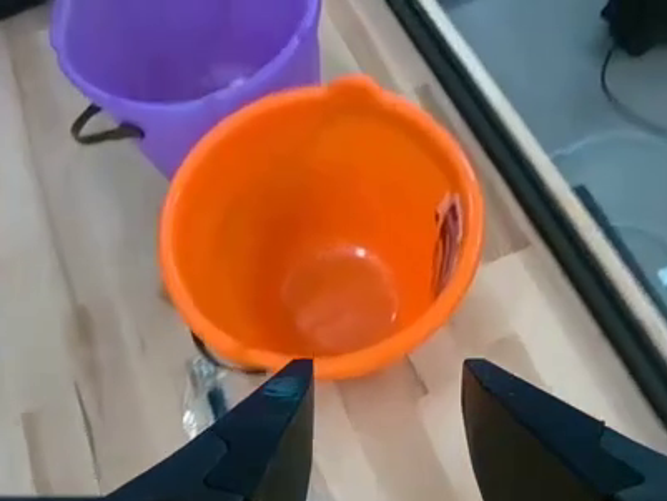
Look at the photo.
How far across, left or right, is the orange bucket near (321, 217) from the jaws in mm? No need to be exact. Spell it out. Left: thirty-one millimetres
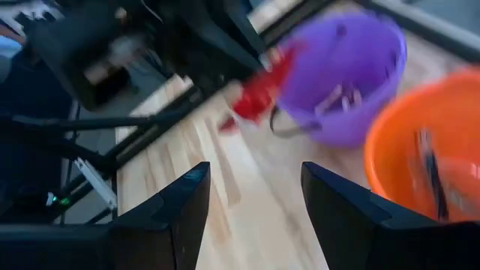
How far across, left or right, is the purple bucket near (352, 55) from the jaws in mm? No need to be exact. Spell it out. Right: one hundred seventy-one millimetres
